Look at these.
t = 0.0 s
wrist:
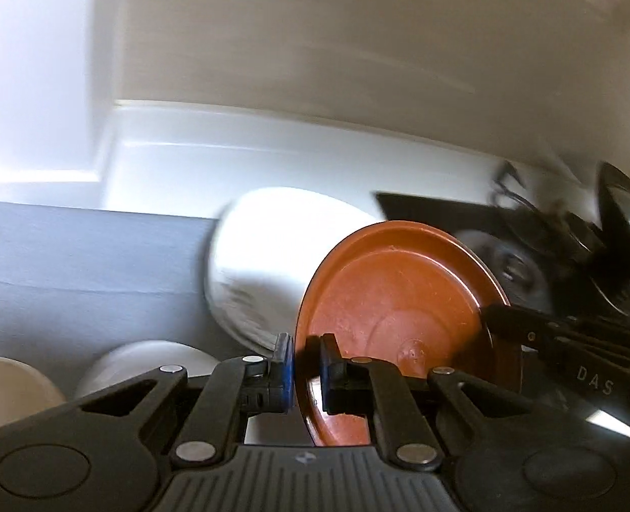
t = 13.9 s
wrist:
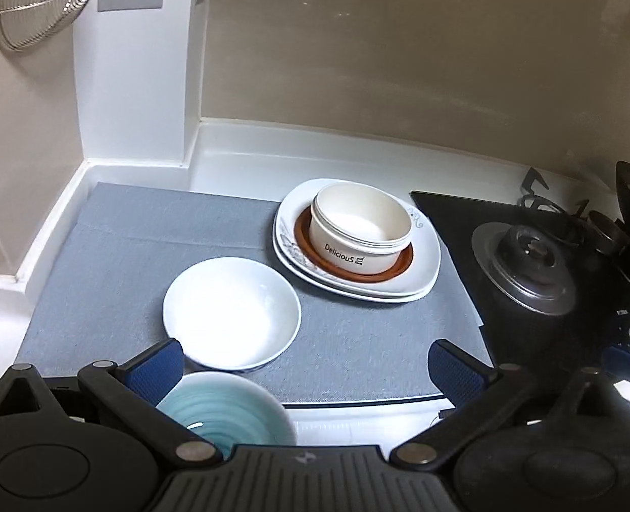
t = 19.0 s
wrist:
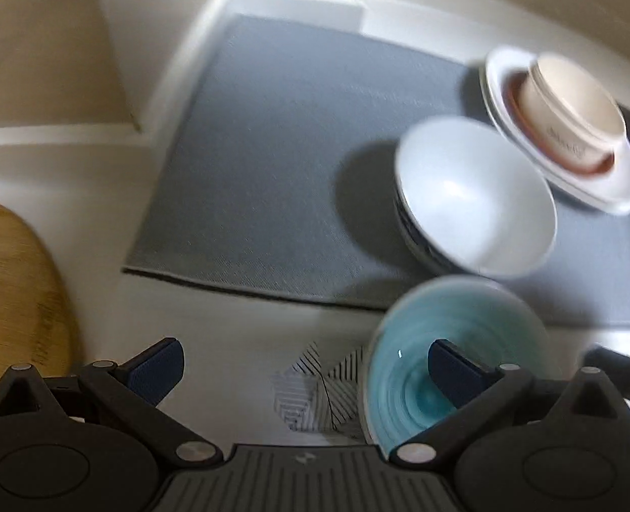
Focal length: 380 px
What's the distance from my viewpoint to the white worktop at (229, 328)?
21.8 cm
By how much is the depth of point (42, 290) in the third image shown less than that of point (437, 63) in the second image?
34.8 cm
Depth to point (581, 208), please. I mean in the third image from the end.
80.1 cm
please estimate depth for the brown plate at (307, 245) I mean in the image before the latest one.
43.0 cm
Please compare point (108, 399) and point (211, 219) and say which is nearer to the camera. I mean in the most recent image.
point (108, 399)
